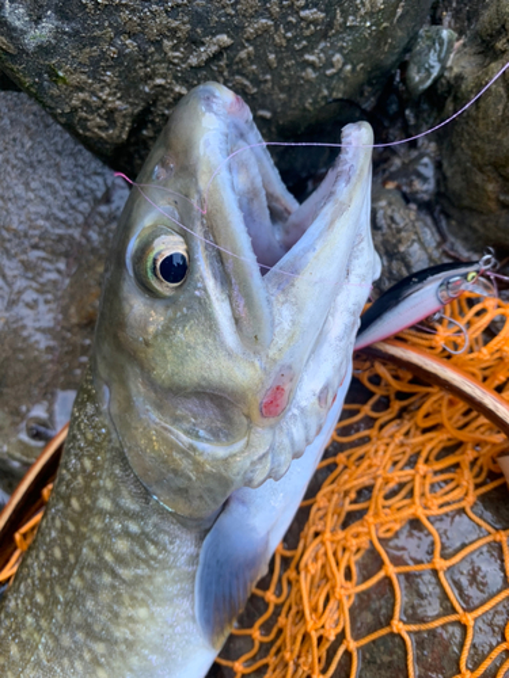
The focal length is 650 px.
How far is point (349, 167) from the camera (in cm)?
14.9
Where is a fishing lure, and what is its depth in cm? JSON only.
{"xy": [422, 297], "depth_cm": 17.9}
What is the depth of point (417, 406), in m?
0.198
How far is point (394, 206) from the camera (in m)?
0.208
